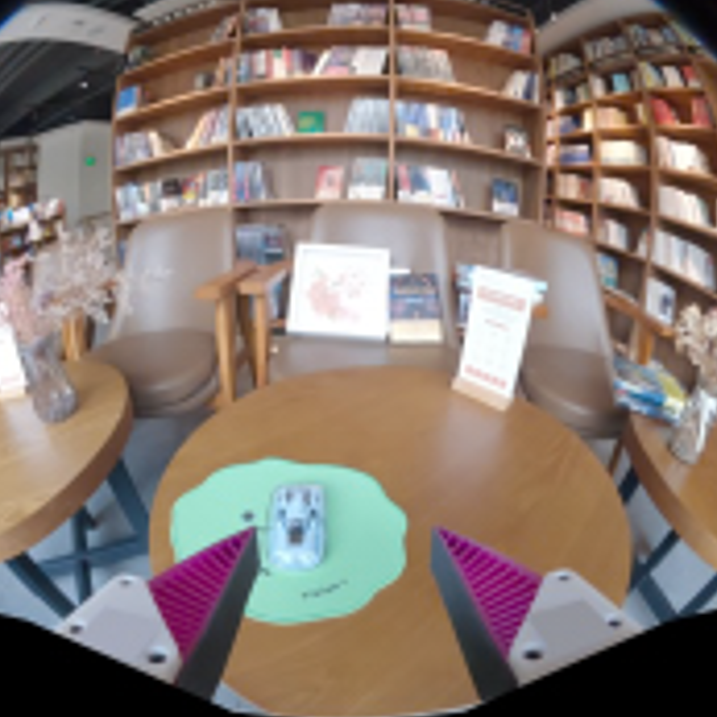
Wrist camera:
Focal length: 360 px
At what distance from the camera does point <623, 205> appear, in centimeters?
197.6 centimetres
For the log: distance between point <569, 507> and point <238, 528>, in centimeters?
39.7 centimetres
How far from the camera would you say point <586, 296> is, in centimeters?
113.9 centimetres
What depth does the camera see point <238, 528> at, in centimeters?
33.3 centimetres
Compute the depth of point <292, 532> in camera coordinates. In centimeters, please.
31.5 centimetres
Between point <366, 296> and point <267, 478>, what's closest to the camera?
point <267, 478>
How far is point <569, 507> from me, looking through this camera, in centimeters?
37.2 centimetres
